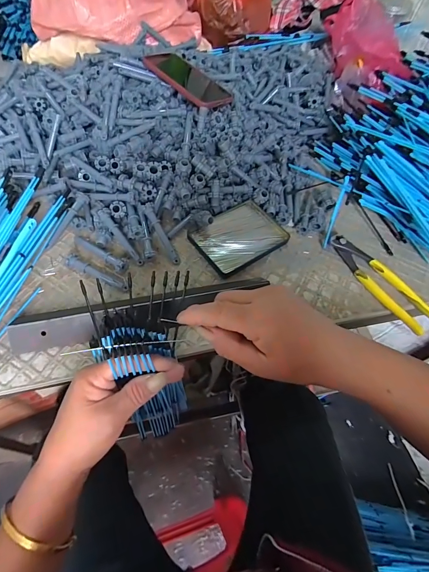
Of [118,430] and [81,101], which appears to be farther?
[81,101]

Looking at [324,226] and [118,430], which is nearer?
[118,430]

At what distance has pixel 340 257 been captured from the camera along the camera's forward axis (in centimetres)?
47.6

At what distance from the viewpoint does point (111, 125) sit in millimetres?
470

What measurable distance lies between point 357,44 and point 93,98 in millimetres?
492

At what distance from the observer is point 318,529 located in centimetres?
50.4

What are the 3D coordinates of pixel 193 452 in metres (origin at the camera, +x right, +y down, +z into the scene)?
(-0.074, 0.518, 1.049)

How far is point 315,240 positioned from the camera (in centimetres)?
49.1

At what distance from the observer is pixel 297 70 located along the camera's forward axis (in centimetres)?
63.9

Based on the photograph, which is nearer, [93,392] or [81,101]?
[93,392]

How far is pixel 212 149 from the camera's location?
506mm

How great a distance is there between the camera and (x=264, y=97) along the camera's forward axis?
0.59 metres

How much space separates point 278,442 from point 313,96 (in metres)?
0.66

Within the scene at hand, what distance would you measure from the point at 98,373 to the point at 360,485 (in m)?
1.12

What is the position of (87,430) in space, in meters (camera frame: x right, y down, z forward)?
(-0.103, 0.114, 0.256)

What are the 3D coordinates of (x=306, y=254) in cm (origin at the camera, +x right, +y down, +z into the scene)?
(13.3, -4.9, 47.6)

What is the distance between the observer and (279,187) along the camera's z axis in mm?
522

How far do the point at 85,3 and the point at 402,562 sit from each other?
54.67 inches

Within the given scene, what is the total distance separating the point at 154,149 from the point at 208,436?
91.6 centimetres

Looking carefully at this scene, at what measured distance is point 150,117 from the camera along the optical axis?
18.51 inches

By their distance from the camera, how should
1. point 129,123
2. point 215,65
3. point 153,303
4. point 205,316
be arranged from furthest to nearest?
1. point 215,65
2. point 129,123
3. point 153,303
4. point 205,316

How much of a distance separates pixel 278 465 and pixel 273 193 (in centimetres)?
44.2

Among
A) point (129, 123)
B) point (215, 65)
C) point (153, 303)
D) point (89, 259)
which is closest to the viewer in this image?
point (153, 303)
